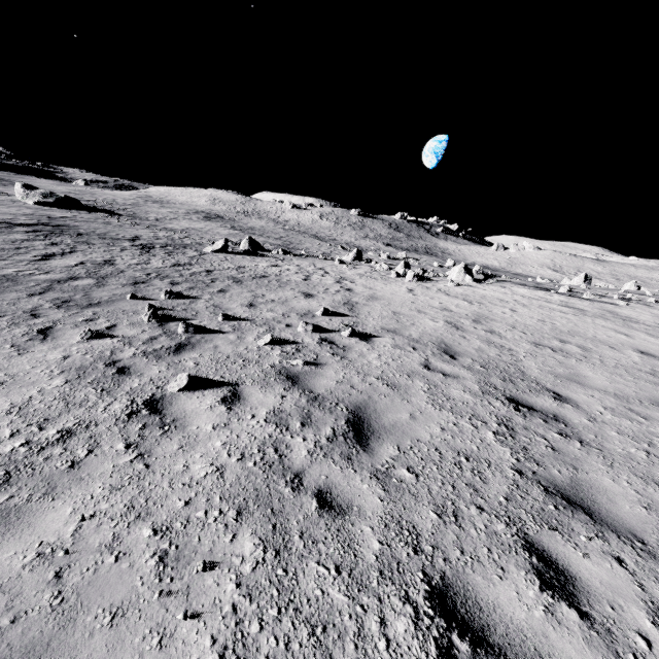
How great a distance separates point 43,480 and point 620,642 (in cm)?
498

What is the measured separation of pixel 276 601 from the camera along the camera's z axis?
7.80 feet

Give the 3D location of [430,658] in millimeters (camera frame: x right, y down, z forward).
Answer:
(666, 2161, 2164)

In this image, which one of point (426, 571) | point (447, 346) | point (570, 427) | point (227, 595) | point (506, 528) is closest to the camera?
point (227, 595)

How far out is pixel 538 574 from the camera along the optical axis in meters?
2.81

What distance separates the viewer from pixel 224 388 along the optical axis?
5203mm

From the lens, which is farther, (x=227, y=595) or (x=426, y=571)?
(x=426, y=571)

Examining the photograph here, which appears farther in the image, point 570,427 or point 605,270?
point 605,270

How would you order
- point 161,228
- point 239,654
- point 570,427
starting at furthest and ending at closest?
point 161,228, point 570,427, point 239,654

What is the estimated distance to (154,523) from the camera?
285cm

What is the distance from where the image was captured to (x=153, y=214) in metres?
54.5

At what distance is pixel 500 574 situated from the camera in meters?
2.77

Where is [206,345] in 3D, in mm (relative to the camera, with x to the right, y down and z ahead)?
(-2557, 332, 6848)

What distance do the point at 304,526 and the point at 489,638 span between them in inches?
61.3

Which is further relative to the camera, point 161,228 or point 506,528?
point 161,228

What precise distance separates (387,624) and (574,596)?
160cm

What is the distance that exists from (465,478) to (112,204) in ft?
242

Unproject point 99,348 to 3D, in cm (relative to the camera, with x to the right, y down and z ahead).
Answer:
(-431, 36, 617)

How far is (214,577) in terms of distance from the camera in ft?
8.18

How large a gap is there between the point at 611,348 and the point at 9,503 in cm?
1218

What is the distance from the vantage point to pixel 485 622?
2406mm

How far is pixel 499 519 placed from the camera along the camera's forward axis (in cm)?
331

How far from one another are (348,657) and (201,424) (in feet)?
9.56
